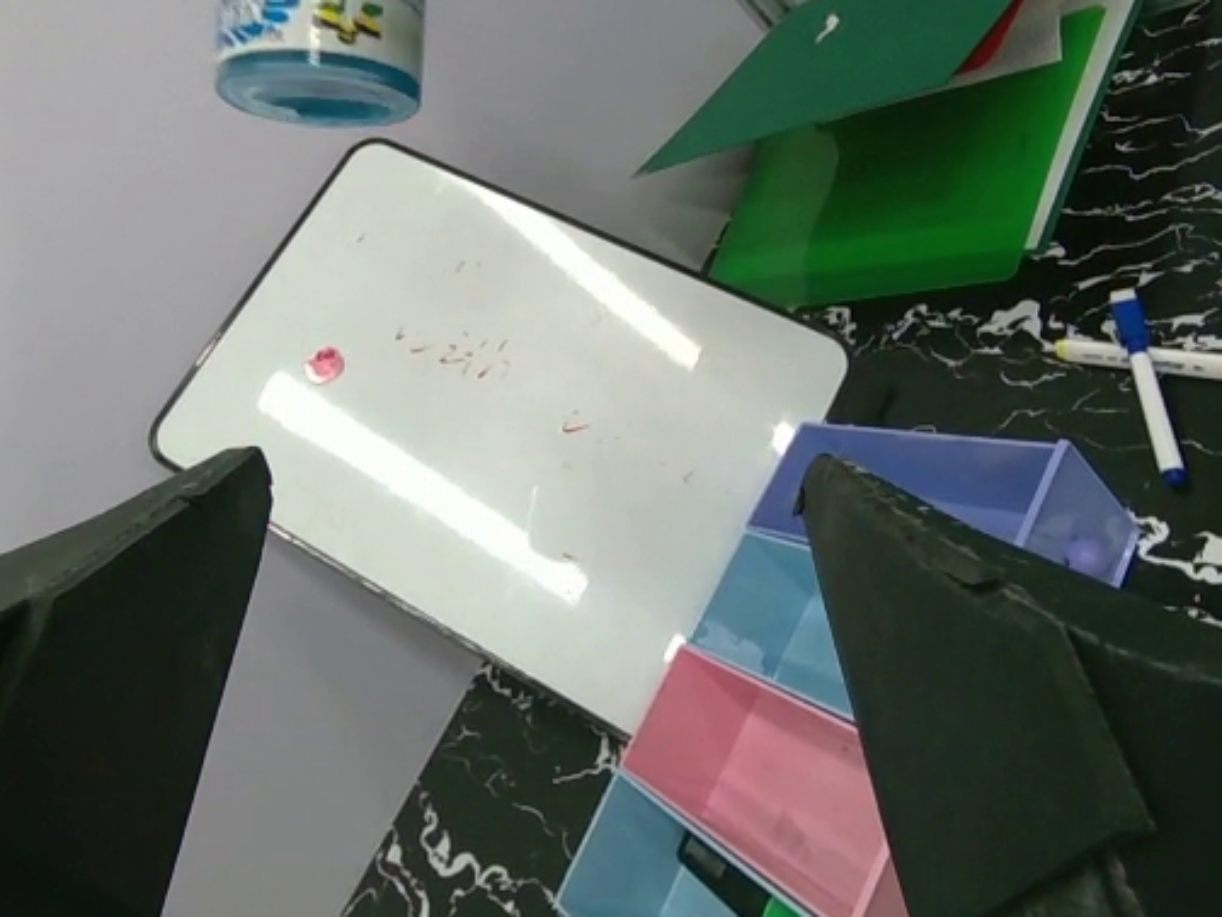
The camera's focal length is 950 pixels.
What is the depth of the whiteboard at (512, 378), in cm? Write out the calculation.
Real size ≈ 28.8 cm
Edges: (387, 594), (596, 236)
Apparent size = √((596 − 387)² + (594 − 236)²) = 415 px
Depth = focal length × real size ÷ apparent size = 950 × 28.8 ÷ 415 = 65.9 cm
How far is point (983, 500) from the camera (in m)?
0.506
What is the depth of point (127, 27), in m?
0.668
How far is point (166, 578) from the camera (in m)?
0.111
